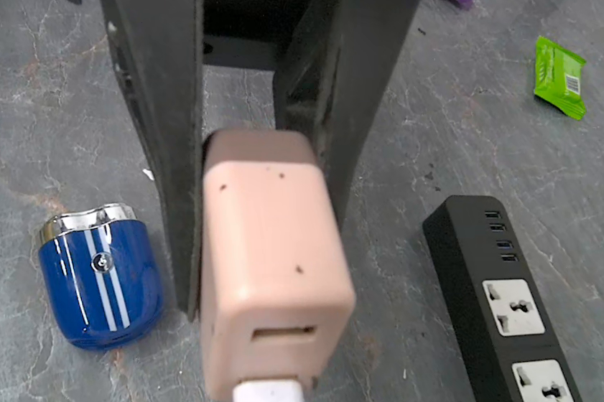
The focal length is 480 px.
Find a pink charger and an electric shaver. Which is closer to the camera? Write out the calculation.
Pink charger: at (277, 219), depth ≈ 9.2 cm
Electric shaver: at (100, 282), depth ≈ 24.1 cm
Depths: 9.2 < 24.1
Answer: pink charger
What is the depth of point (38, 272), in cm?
26.8
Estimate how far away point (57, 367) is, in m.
0.25
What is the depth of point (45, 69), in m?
0.33
